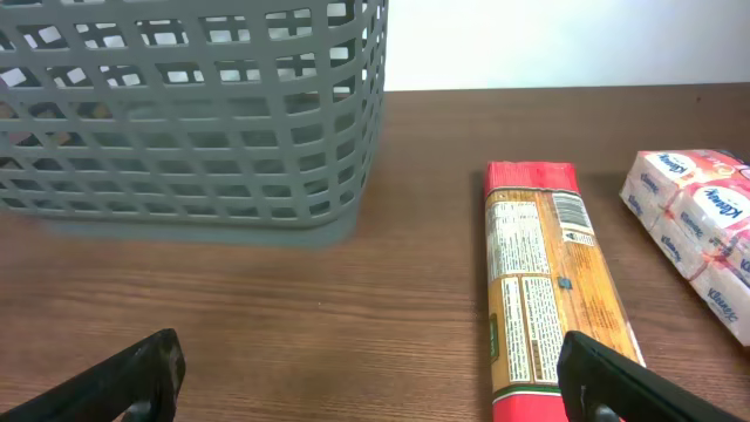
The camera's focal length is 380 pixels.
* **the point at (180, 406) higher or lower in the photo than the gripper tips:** lower
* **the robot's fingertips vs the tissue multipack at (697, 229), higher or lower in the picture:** lower
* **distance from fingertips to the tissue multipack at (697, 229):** 11.6in
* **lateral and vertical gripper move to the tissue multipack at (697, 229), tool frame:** right 9.2in, down 2.1in
